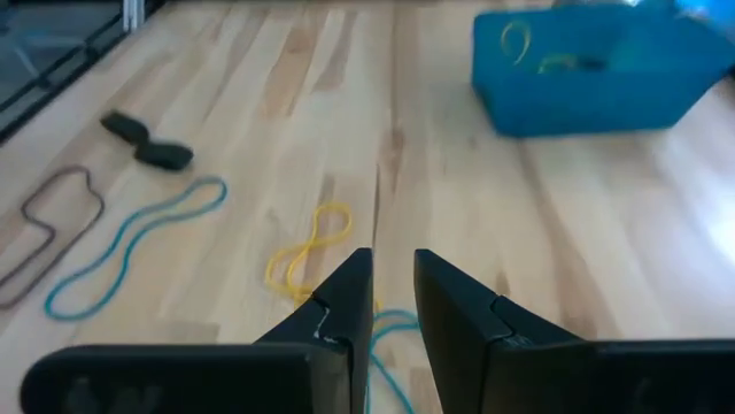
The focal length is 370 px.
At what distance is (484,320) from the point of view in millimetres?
66

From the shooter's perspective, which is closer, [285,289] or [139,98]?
[285,289]

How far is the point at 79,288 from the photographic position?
24.4 cm

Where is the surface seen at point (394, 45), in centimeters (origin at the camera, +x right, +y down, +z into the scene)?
(3.7, -20.0, 47.0)

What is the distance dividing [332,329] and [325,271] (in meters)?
0.187

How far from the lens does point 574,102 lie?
304mm

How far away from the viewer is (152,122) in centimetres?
37.3

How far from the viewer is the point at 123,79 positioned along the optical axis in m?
0.438

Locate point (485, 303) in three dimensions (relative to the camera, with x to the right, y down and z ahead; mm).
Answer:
(23, 19, 73)

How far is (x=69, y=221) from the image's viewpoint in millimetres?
286

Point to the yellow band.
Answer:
(308,246)

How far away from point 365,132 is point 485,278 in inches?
6.89

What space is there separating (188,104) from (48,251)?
194 mm

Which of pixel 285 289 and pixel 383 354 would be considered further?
pixel 285 289

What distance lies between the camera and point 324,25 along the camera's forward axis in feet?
1.711

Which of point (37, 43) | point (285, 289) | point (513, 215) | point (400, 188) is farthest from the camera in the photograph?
point (37, 43)

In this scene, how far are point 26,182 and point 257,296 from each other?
0.818ft

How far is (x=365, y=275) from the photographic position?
0.282 feet
